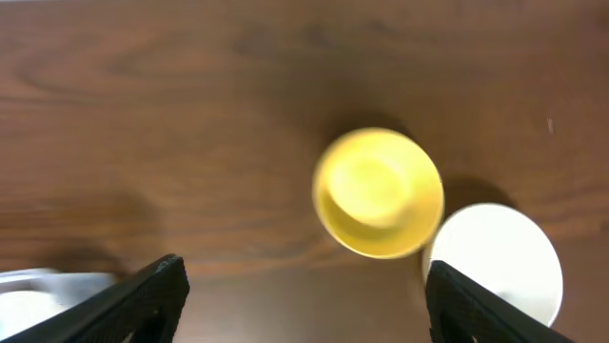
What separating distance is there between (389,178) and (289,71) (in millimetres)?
166

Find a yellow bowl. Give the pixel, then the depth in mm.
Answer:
(378, 193), 330 mm

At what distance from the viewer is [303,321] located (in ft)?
0.985

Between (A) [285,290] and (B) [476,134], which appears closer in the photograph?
(A) [285,290]

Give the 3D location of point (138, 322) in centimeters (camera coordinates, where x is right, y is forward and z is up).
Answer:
(-3.8, 7.1, -3.6)

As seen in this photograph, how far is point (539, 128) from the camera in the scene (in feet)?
1.165

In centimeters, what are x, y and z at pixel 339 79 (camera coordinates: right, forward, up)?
(4.4, 35.8, 10.5)

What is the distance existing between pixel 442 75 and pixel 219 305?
0.353 metres

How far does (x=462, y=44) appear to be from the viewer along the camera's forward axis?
1.232 ft

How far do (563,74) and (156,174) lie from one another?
490 millimetres

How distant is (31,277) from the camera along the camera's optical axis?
29.8 centimetres

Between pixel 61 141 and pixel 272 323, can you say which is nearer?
pixel 272 323

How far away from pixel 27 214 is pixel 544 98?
58.6cm

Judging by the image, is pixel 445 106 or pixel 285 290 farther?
pixel 445 106

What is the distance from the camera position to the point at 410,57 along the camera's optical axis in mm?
368

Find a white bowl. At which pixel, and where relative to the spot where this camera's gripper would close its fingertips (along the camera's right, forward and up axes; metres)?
[495, 259], offset (0.200, 0.221, -0.057)

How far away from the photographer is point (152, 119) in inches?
13.31

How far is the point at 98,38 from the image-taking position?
1.167 feet

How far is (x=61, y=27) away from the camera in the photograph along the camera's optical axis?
35.7 cm
